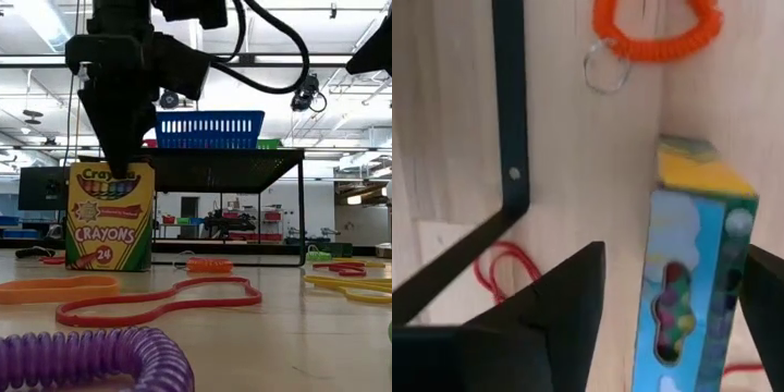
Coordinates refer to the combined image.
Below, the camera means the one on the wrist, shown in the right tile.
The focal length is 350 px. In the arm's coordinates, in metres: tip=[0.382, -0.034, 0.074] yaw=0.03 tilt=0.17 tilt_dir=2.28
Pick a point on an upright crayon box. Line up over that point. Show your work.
Upright crayon box: at (691, 274)
Spot straight below the gripper: (672, 260)
Error right in the image ≈ 0.005 m
Error up in the image ≈ 0.004 m
Image right, in the arm's axes = (cos(yaw), sin(yaw)) = (cos(0.03), sin(0.03)) = (1.000, 0.030)
Image up, in the arm's axes = (-sin(yaw), cos(yaw)) = (-0.030, 1.000)
Move = error right · image right + error up · image up = 0.005 · (1.000, 0.030) + 0.004 · (-0.030, 1.000) = (0.005, 0.004) m
Goal = tip + move = (0.382, -0.034) + (0.005, 0.004) = (0.387, -0.030) m
Length of the move = √(0.005² + 0.004²) = 0.006 m
Lined up before the move (within 0.02 m)? 0.006 < 0.02, so yes
